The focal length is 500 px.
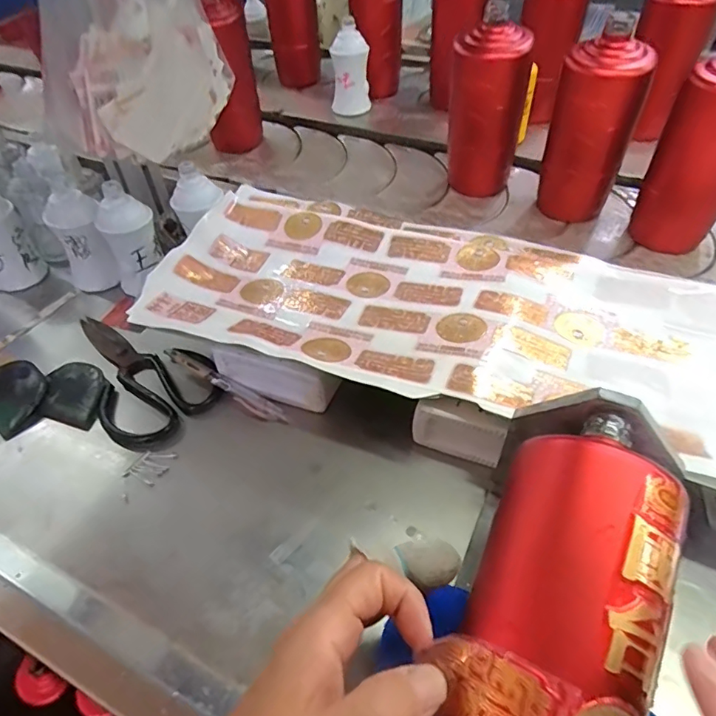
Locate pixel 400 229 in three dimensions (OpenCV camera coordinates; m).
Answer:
(0.044, -0.133, 0.521)

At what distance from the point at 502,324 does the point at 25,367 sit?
432mm

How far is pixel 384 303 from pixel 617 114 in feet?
0.962

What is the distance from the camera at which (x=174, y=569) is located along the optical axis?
344mm

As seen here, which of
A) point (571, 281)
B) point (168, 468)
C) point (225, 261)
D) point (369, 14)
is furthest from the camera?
point (369, 14)

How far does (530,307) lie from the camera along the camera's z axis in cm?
43.7

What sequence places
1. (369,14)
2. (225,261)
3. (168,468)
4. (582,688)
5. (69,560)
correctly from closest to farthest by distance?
(582,688) < (69,560) < (168,468) < (225,261) < (369,14)

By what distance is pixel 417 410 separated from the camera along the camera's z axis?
38.7cm

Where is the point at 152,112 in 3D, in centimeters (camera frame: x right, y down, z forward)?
(-18.8, -22.4, 46.0)

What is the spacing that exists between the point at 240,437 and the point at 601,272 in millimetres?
360

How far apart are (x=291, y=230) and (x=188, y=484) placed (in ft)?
0.912

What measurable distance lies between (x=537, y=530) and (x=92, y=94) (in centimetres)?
46.6

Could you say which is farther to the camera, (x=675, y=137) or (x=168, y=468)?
(x=675, y=137)

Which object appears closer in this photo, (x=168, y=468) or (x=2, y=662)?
(x=168, y=468)

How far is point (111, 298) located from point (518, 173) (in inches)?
20.29

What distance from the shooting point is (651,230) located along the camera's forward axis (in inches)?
20.69

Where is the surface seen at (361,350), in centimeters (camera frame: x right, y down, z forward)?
(0.3, -0.6, 41.2)

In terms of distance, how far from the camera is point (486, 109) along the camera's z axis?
1.799 feet

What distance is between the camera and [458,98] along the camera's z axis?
559mm

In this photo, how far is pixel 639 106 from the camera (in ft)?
1.592

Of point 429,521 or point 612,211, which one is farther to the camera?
point 612,211

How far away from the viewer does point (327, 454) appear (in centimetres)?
40.9

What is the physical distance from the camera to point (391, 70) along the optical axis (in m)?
0.819
